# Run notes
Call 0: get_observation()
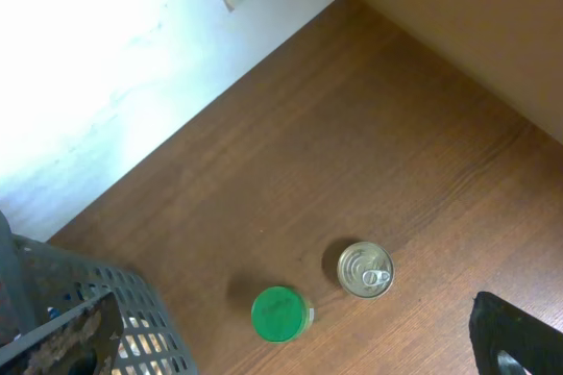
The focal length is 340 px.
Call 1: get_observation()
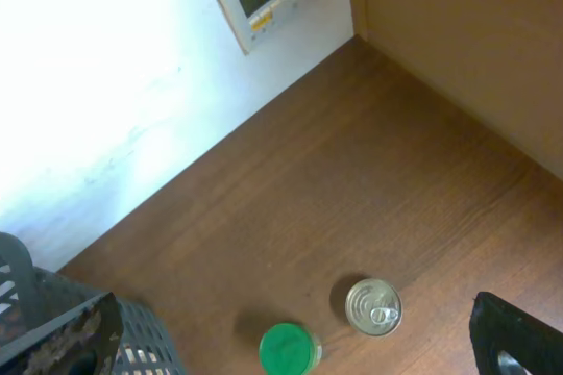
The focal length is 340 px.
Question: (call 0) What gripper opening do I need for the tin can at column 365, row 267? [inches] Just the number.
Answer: 2.9

